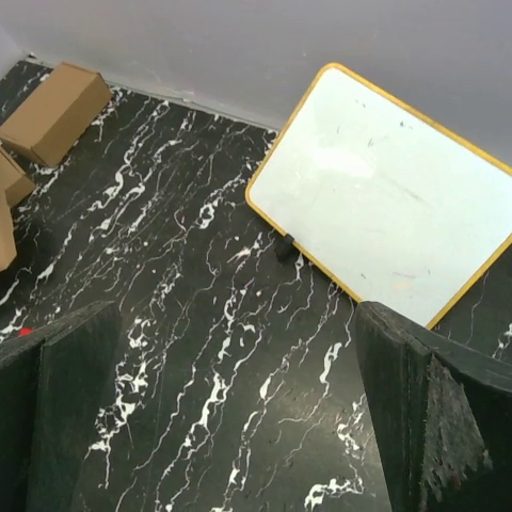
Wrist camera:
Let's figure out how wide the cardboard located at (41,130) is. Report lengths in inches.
4.3
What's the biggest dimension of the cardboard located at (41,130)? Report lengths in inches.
7.4
